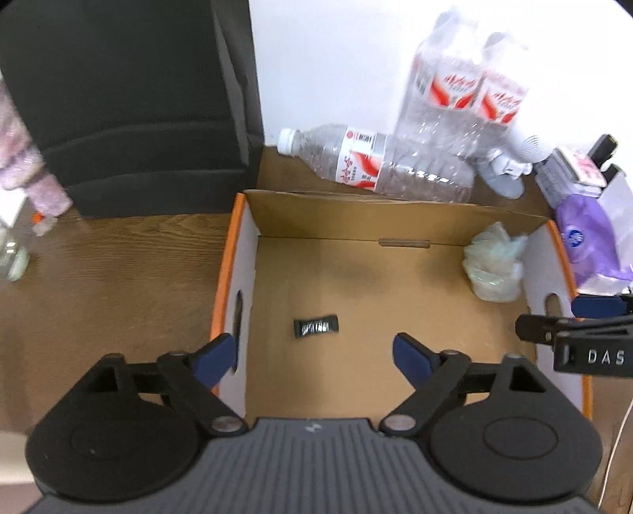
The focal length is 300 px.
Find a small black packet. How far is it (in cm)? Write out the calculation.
Pixel: (328, 324)
Edges: (294, 329), (338, 323)
Apparent size = √((338 - 294)² + (329 - 323)²) = 44 px
Real size ≈ 3.8 cm
Depth = focal length · real size / apparent size = 300 · 3.8 / 44 = 25.9 cm
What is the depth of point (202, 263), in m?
0.281
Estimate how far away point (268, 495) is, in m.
0.039
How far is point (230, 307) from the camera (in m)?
0.203
